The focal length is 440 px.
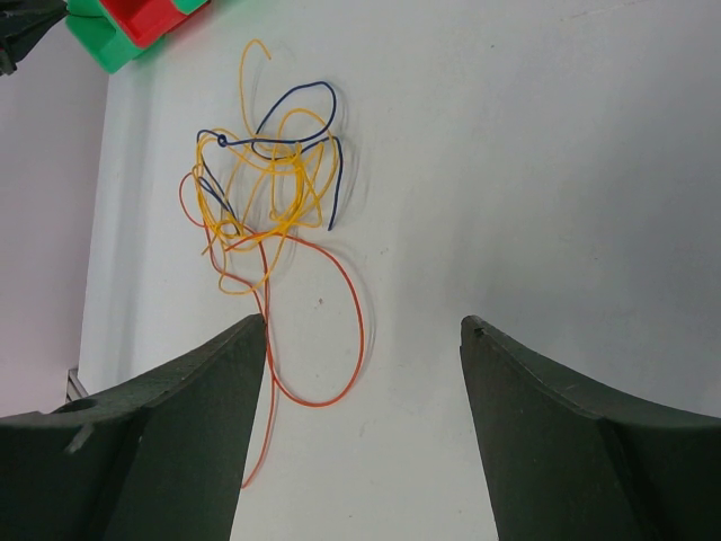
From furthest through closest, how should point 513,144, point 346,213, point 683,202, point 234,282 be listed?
point 234,282 > point 346,213 > point 513,144 > point 683,202

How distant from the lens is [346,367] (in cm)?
25.7

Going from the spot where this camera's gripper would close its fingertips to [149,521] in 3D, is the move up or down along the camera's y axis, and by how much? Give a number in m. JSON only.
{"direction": "down", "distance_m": 0.025}

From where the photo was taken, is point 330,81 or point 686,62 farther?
point 330,81

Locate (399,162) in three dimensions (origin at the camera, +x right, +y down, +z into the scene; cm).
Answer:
(1.8, -6.0, 23.7)

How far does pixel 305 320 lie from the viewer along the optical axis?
28.7 centimetres

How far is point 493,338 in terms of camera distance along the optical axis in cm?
11.6

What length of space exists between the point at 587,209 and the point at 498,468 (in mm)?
107

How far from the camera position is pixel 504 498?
0.342 ft

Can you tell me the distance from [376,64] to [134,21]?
1.135 ft

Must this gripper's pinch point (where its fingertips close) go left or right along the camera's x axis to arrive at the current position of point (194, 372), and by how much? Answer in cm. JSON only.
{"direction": "left", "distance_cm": 3.5}

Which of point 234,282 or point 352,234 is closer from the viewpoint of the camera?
point 352,234

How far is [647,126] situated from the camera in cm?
15.5

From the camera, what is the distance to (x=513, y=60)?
0.19 metres

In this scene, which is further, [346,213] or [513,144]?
[346,213]

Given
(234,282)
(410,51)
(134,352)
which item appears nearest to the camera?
(410,51)

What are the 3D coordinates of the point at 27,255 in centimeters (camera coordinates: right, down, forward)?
(-51.3, -2.8, 66.0)

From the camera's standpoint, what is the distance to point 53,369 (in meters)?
0.71

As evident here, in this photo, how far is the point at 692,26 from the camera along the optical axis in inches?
5.80

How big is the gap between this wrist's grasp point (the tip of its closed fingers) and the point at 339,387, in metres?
0.12

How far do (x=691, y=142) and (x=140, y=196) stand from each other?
54.4 centimetres

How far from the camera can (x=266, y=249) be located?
12.77 inches

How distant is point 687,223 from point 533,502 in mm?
112

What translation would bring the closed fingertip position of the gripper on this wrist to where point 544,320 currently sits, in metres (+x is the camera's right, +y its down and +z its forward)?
(0.073, 0.002, 0.027)

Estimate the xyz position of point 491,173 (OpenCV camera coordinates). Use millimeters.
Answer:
(57, -45, 198)

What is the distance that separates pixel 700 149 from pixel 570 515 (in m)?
0.13

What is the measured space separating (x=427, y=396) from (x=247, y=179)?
0.744 ft
